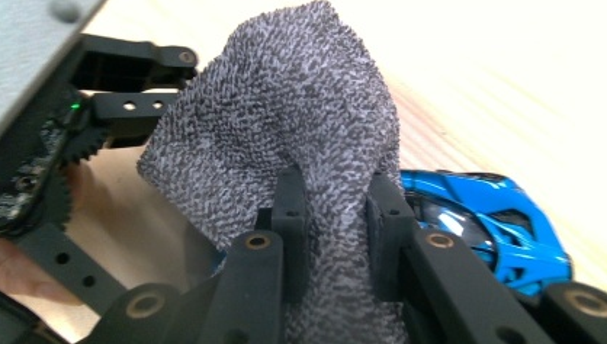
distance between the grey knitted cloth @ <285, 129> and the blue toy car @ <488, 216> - 92 millimeters
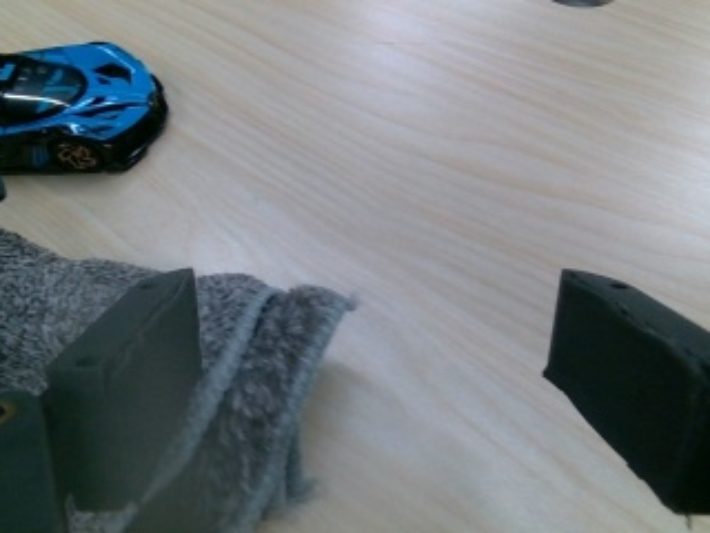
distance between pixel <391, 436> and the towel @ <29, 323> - 113 millimeters
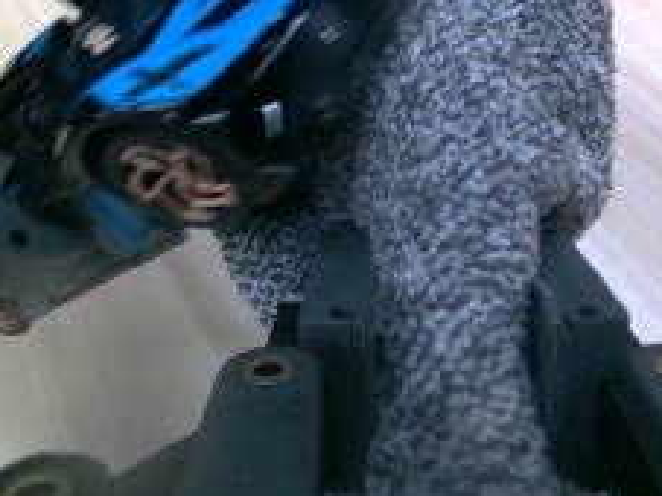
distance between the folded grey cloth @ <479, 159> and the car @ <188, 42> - 43 millimeters
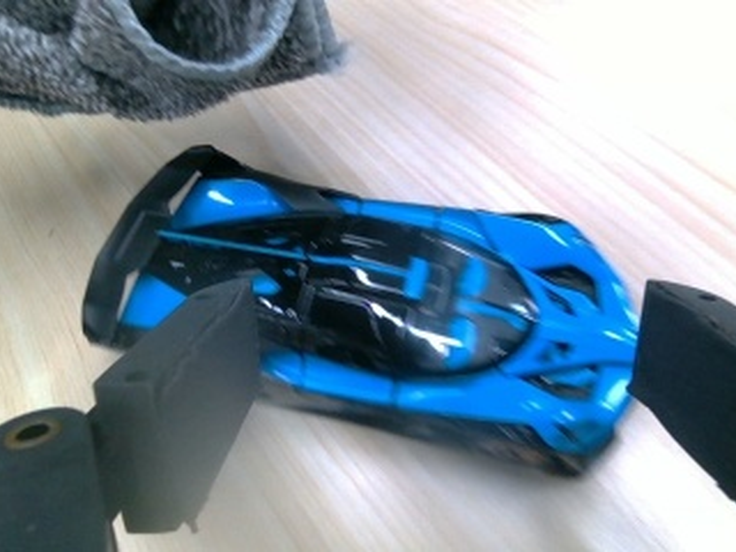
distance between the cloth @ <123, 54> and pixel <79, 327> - 97 millimeters
